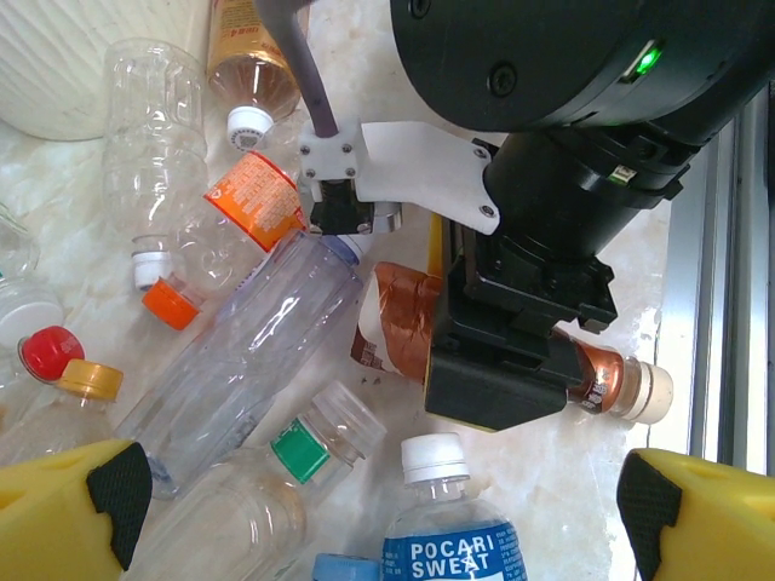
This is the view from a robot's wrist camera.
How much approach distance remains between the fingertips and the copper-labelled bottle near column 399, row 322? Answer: 128 millimetres forward.
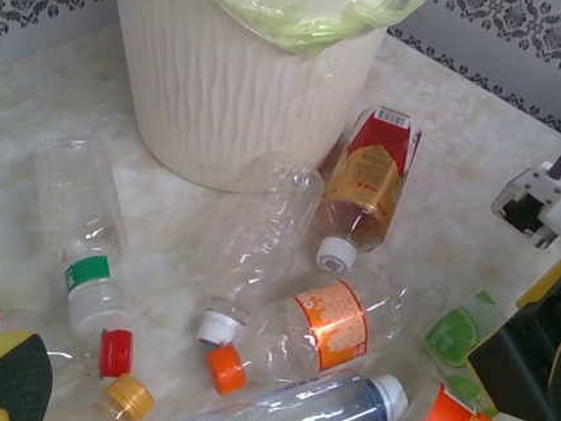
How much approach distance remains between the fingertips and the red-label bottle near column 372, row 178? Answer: 328 millimetres forward.
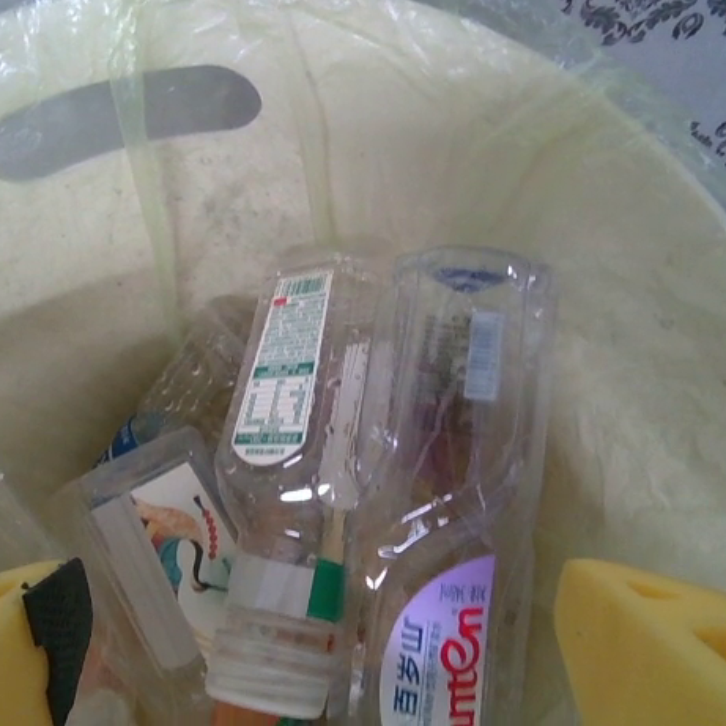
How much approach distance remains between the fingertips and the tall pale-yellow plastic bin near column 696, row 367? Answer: 55 millimetres forward.
